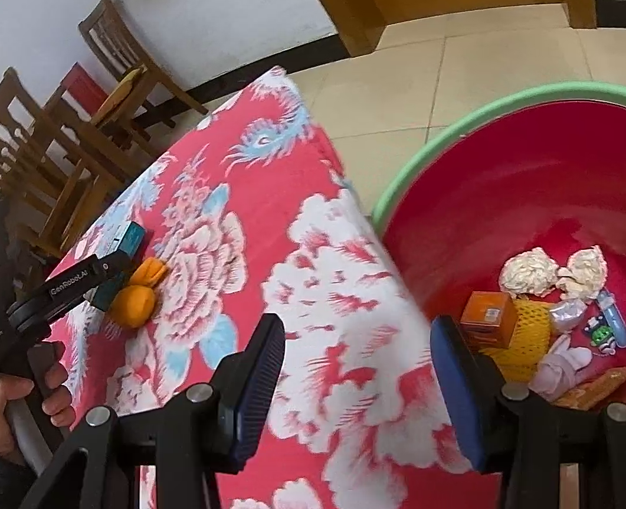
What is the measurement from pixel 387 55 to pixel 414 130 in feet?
1.57

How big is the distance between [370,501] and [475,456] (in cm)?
9.5

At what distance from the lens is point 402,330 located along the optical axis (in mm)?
165

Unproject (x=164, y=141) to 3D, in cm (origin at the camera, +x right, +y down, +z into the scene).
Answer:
(-90.9, -65.8, 199.0)

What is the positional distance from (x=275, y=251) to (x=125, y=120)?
164.6 cm

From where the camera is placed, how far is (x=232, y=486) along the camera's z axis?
0.17 meters

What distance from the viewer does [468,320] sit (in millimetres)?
346

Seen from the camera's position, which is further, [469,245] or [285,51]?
[285,51]

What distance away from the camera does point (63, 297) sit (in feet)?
0.70

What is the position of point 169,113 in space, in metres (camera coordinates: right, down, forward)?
(-0.943, -0.875, 2.070)

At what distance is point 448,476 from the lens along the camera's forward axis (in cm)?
12.2

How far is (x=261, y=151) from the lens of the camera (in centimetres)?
30.2

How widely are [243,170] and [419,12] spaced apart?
4.575 feet

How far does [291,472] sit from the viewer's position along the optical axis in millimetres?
159

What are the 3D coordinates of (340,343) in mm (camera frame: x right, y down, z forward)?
(13, 45, 179)

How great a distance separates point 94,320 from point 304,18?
139.3 cm

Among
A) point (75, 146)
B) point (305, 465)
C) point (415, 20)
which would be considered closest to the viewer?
point (305, 465)

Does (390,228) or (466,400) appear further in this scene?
(390,228)

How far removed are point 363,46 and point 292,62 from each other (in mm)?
359

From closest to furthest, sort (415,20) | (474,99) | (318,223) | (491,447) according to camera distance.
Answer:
(491,447), (318,223), (474,99), (415,20)

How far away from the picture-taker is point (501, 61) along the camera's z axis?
926 mm

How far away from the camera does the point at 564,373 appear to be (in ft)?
0.94

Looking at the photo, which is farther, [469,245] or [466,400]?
[469,245]
